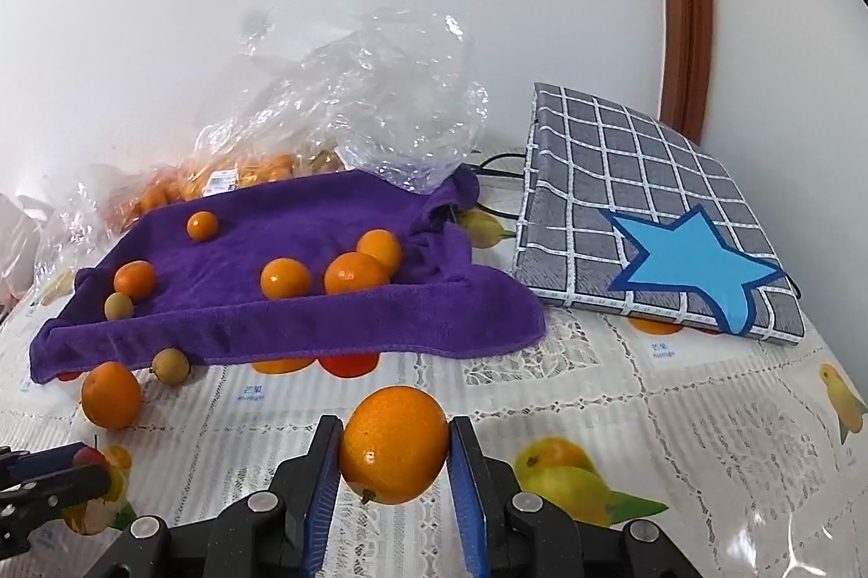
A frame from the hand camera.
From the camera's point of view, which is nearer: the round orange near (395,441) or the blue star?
round orange
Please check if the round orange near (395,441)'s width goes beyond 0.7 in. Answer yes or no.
yes
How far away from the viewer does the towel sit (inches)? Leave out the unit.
8.2
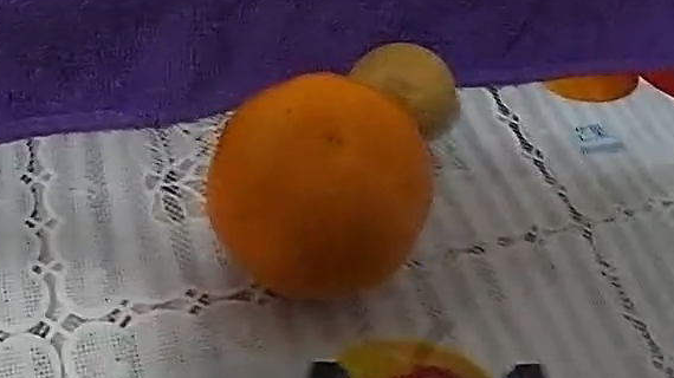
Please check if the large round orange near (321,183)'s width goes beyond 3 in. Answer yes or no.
no
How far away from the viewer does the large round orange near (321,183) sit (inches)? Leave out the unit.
4.7
